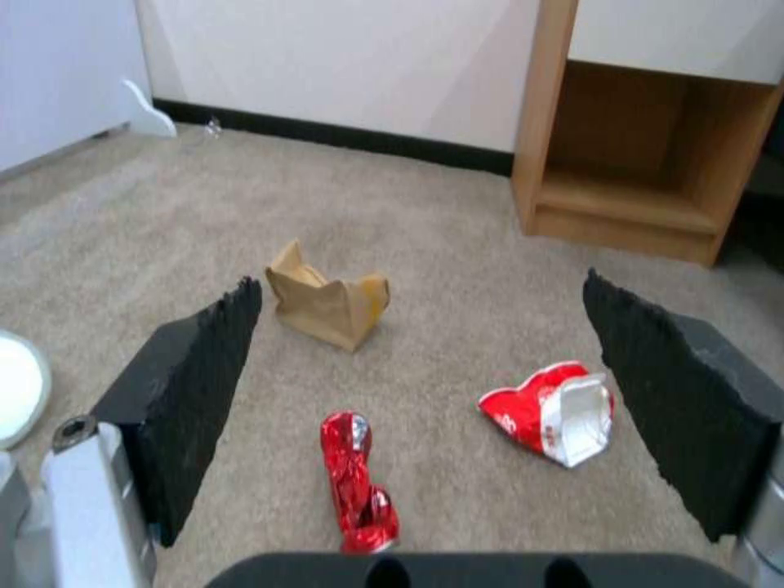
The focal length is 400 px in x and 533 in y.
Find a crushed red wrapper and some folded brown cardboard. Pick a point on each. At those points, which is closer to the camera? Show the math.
Crushed red wrapper: pixel (357, 481), depth ≈ 37.2 cm
Folded brown cardboard: pixel (327, 302), depth ≈ 54.6 cm
Compare the depths: 37.2 < 54.6
Closer: crushed red wrapper
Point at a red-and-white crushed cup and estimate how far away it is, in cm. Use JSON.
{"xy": [555, 412], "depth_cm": 44.4}
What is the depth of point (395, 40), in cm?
108.8
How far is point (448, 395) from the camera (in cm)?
53.6
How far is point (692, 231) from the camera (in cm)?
84.7
